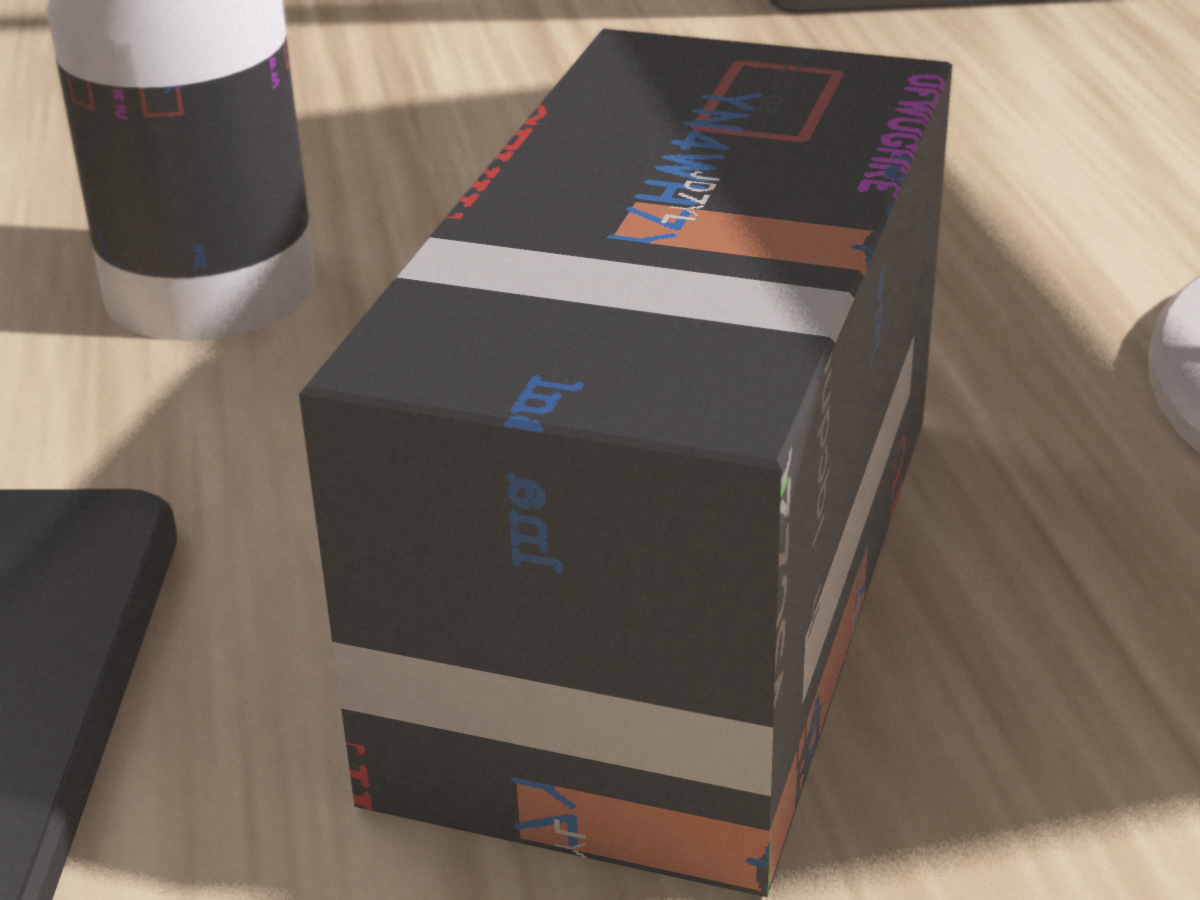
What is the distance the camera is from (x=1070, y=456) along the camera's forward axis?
14.12 inches

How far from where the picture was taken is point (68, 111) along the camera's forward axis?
38.6 cm

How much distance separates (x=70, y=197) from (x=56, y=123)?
0.149 ft

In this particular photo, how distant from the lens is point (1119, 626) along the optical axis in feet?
1.041

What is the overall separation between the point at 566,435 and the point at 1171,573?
0.141 meters

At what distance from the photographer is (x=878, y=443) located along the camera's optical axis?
0.309 meters

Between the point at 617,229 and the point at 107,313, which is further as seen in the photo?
the point at 107,313

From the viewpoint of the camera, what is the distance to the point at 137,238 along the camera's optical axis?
1.280 ft

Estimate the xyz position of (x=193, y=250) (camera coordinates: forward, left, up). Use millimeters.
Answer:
(390, 83, 41)

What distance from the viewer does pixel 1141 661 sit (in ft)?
1.016

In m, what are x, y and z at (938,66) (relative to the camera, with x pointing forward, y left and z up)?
(0.325, -0.058, 0.065)

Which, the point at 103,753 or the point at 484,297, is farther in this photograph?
the point at 103,753

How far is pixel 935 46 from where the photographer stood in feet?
1.718

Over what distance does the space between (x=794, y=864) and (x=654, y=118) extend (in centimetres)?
12.0

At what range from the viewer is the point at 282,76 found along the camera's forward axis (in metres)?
0.388

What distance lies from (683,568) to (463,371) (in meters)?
0.038

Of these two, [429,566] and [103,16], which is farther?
[103,16]
